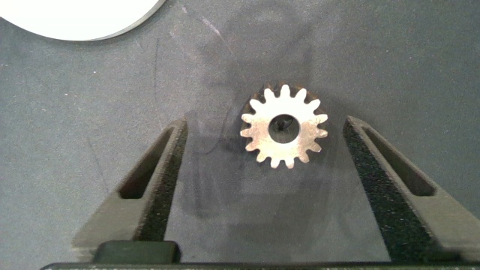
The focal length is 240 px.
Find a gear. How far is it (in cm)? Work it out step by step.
Location: (286, 107)
Endpoints: (282, 159), (286, 84)
Size in pixels = sqrt((286 - 282)^2 + (159 - 84)^2) = 75 px
Real size: about 3.5 cm
Depth = focal length * real size / size in pixels = 240 * 3.5 / 75 = 11.2 cm
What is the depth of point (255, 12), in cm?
12.4
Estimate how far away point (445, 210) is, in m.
0.071
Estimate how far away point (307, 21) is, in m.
0.124
